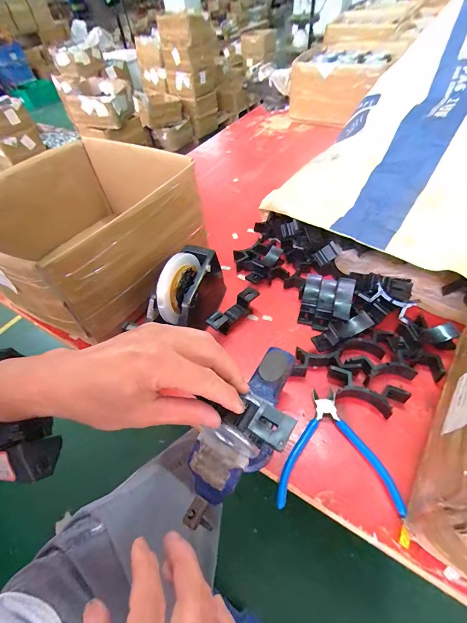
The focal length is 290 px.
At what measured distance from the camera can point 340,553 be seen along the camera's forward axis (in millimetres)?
1005

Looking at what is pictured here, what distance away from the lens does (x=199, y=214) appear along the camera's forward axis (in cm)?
54.0

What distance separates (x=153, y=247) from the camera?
1.549ft

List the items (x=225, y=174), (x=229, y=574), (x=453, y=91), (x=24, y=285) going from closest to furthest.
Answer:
(x=24, y=285)
(x=453, y=91)
(x=225, y=174)
(x=229, y=574)

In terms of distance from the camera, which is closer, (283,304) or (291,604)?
(283,304)

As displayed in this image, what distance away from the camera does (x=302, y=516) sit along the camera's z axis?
1.118m

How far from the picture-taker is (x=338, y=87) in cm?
93.1

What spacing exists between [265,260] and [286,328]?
0.149 m

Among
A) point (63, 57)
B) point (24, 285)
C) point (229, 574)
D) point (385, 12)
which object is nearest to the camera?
point (24, 285)

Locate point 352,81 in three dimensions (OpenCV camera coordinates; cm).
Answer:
(37.1, -71.6, 90.0)

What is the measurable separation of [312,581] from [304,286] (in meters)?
1.111

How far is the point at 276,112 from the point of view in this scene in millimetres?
1172

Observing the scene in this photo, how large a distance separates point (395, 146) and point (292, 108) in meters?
0.707

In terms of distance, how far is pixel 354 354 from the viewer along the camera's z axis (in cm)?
42.9

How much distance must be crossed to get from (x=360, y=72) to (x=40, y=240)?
40.33 inches

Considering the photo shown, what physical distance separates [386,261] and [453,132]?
0.241 m

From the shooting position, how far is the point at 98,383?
200mm

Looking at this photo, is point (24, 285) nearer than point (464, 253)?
Yes

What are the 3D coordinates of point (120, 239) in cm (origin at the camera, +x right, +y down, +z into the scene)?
(-16.2, -10.2, 41.2)

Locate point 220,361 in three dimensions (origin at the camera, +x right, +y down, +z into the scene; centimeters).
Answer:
(-1.0, 3.9, 22.8)

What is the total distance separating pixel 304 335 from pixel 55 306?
367 millimetres

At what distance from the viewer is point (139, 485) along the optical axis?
460 mm

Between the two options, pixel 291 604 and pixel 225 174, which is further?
pixel 291 604
